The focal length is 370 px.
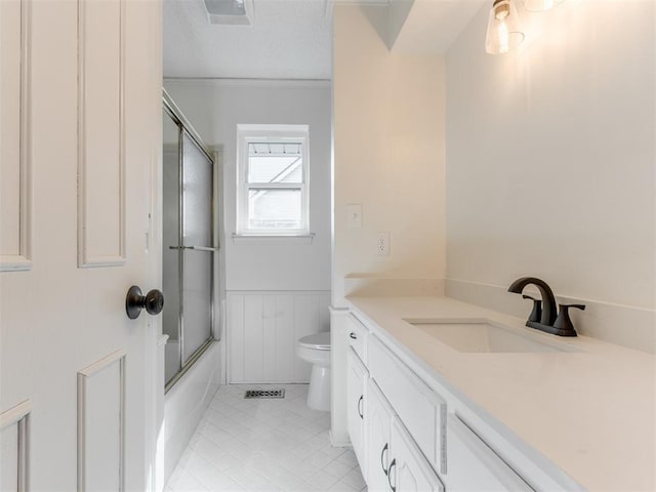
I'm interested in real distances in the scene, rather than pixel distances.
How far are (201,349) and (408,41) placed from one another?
2268mm

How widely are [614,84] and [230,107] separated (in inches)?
99.2

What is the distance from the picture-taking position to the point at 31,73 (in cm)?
48

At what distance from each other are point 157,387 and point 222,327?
1.90m

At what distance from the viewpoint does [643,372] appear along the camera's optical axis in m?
0.67

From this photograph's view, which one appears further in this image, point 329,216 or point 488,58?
point 329,216

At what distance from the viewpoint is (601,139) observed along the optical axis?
93cm

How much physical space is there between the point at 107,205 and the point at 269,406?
2.06 m

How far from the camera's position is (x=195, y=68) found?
2.64m

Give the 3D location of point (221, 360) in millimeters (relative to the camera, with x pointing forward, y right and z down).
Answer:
(2807, -812, 875)

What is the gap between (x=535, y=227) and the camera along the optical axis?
1184 millimetres

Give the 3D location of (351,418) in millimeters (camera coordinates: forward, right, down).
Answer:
(1669, 105, 787)

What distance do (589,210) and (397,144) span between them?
1.06m

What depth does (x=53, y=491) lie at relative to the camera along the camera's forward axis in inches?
20.5

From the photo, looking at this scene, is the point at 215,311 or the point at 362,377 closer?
the point at 362,377

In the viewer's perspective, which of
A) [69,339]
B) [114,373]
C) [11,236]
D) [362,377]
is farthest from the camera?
[362,377]

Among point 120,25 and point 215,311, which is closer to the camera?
point 120,25

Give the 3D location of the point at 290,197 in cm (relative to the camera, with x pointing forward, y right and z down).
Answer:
(298, -30, -40)

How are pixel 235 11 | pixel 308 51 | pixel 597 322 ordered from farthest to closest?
pixel 308 51, pixel 235 11, pixel 597 322

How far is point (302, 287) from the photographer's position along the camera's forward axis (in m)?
2.87

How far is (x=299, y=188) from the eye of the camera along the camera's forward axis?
2975mm

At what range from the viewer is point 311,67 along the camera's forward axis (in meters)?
2.61

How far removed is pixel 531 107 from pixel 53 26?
1264 mm
